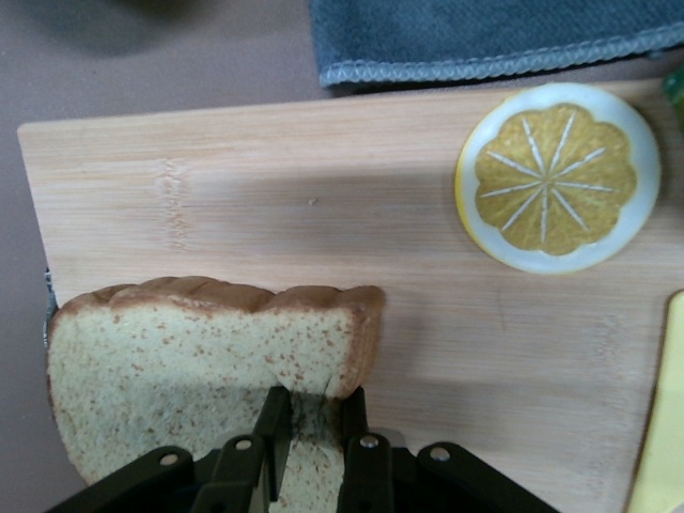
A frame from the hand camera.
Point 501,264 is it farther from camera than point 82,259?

nope

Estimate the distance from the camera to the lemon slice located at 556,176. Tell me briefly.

About 0.126 meters from the camera.

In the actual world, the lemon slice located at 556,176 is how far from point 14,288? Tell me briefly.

Looks like 0.244 meters.

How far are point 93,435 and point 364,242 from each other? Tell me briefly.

roughly 0.144 meters

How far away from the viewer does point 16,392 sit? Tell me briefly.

About 0.221 meters.

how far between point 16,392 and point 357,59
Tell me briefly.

Estimated: 0.243 meters.

